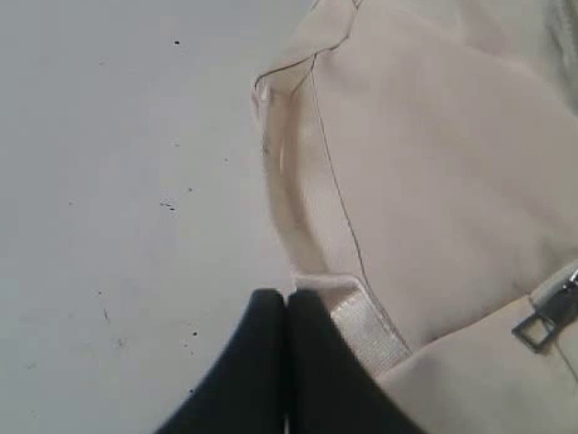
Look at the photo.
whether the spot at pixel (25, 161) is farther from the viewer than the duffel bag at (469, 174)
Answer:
Yes.
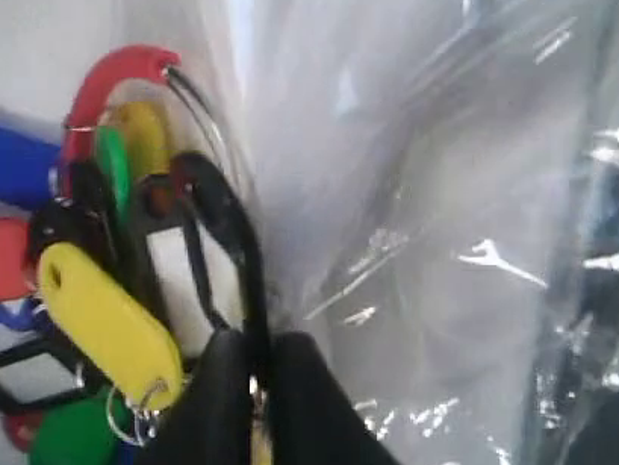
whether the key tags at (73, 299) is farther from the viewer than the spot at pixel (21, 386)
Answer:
No.
